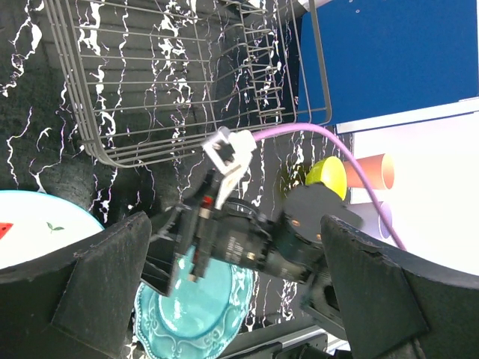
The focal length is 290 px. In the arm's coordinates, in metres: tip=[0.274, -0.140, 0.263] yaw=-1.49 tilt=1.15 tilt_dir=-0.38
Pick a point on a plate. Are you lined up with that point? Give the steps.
Plate: pixel (190, 324)
Going straight down, the gripper lands at: (85, 211)
Offset right in the image ≈ 0.150 m
Offset up in the image ≈ -0.161 m
Image right, in the arm's axes = (cos(yaw), sin(yaw)) = (cos(-1.49), sin(-1.49)) = (0.081, -0.997)
Image up, in the arm's axes = (-sin(yaw), cos(yaw)) = (0.997, 0.081)
Move = offset right × image right + offset up × image up = 0.150 × (0.081, -0.997) + (-0.161) × (0.997, 0.081) = (-0.148, -0.163) m
Goal = tip + move = (0.274, -0.140) + (-0.148, -0.163) = (0.126, -0.303) m
Distance to move = √((-0.148)² + (-0.163)²) = 0.220 m
Lined up (within 0.02 m)? 0.220 ≥ 0.02, so no
